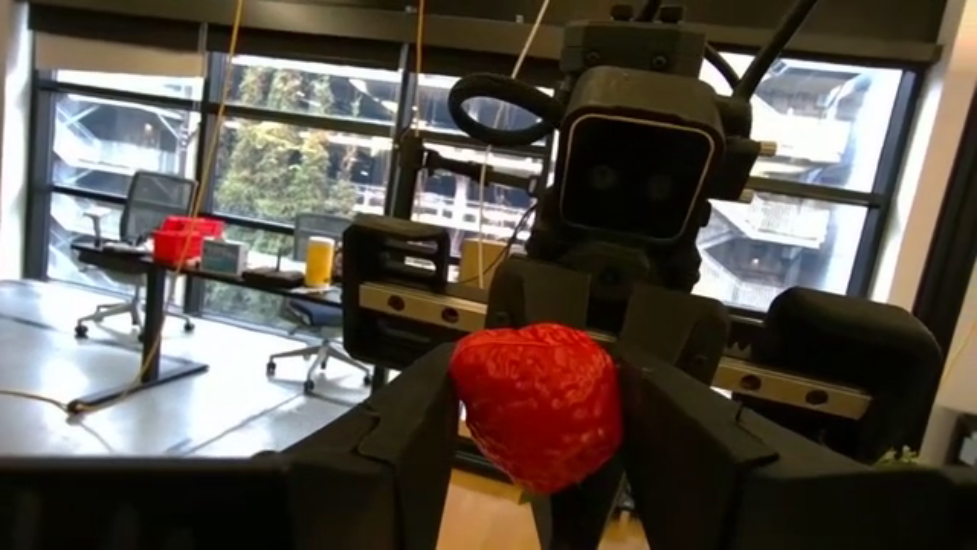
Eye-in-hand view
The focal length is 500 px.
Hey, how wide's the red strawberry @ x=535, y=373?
3 centimetres
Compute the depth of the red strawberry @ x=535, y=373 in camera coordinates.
9 centimetres
